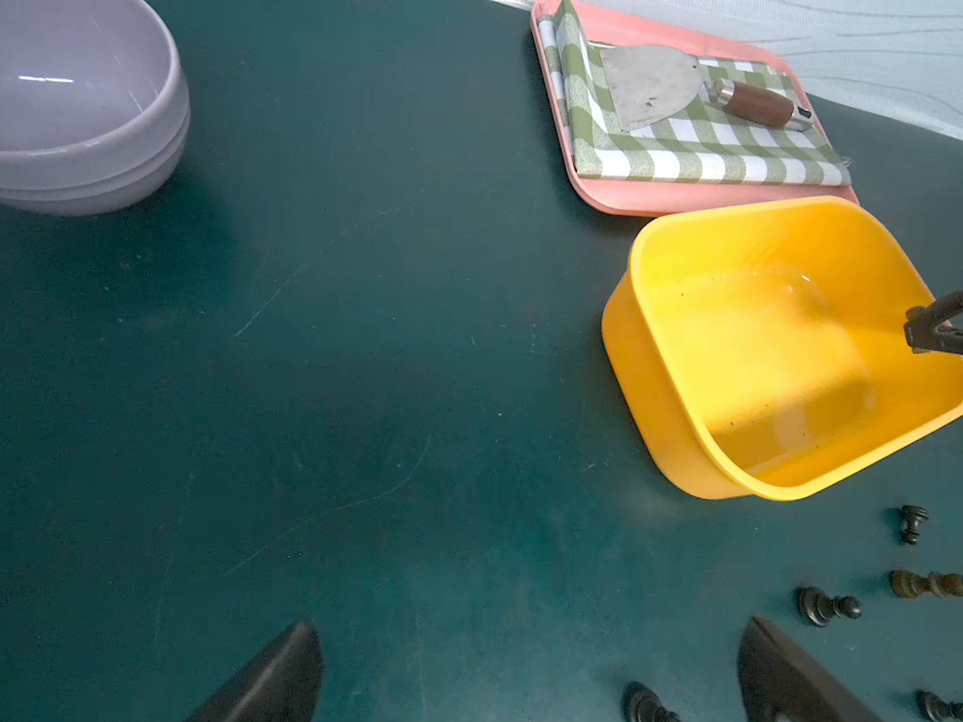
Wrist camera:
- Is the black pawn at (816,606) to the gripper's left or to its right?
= right
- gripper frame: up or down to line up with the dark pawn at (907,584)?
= down
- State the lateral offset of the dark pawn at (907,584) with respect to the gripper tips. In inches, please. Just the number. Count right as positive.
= +9.8
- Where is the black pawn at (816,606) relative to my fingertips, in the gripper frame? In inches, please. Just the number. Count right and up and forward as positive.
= [+6.7, -5.4, +5.0]
